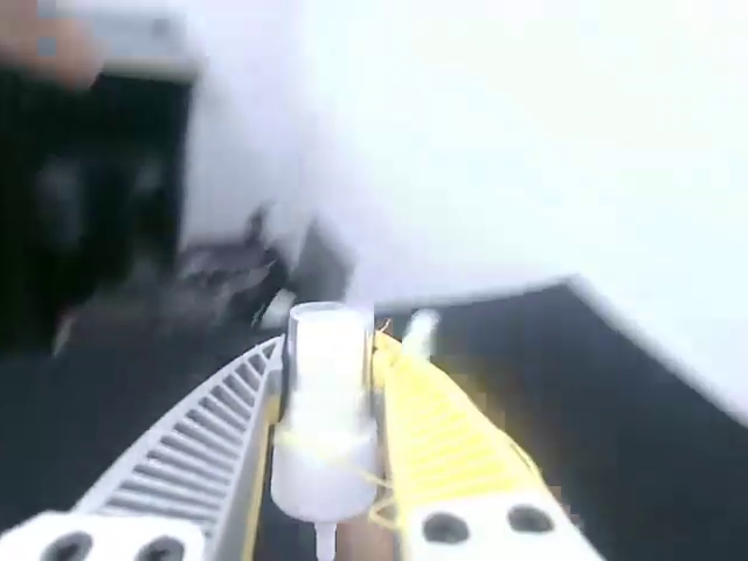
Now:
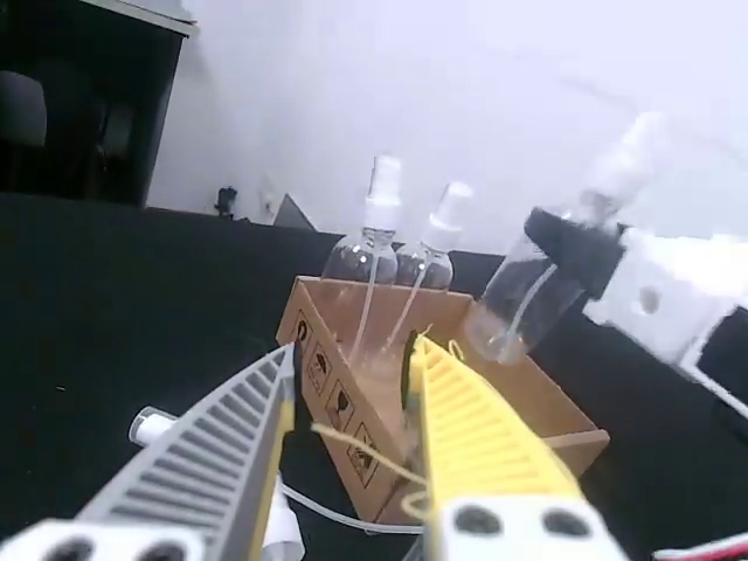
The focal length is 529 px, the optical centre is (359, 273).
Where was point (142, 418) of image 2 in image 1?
out of view
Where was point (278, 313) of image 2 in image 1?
hidden
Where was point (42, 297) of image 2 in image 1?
hidden
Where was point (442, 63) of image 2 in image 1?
[419, 146]
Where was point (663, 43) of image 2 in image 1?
[615, 118]
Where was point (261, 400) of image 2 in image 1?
on the gripper
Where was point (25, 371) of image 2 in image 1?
out of view
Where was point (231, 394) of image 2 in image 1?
on the gripper
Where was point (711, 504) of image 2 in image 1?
out of view
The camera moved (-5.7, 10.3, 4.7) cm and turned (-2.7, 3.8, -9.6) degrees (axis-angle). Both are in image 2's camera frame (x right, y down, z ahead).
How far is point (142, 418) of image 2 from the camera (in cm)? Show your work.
Same point in image 1: out of view, so can't triangulate
Depth ≈ 25.9 cm
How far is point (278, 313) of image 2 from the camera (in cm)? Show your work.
Same point in image 1: hidden, so can't triangulate
Depth ≈ 39.6 cm
